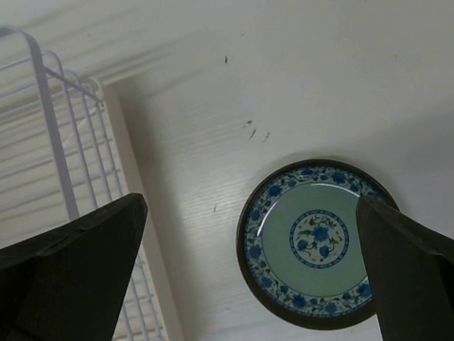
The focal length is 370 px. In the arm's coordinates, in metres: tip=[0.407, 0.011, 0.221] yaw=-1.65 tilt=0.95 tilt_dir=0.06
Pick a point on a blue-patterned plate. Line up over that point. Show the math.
Blue-patterned plate: at (298, 246)
Going straight down, the gripper lands at: (298, 191)
Gap right in the picture ≈ 0.000 m
Gap up in the picture ≈ -0.051 m
Picture right, in the arm's axes = (cos(yaw), sin(yaw)) = (cos(-1.65), sin(-1.65)) = (-0.079, -0.997)
Picture up, in the arm's axes = (-sin(yaw), cos(yaw)) = (0.997, -0.079)
Move = gap right × picture right + gap up × picture up = 0.000 × (-0.079, -0.997) + (-0.051) × (0.997, -0.079) = (-0.051, 0.004) m
Goal = tip + move = (0.407, 0.011) + (-0.051, 0.004) = (0.356, 0.015) m
Length of the move = √((-0.051)² + 0.004²) = 0.051 m
Lined up already (within 0.02 m)? 0.051 ≥ 0.02, so no
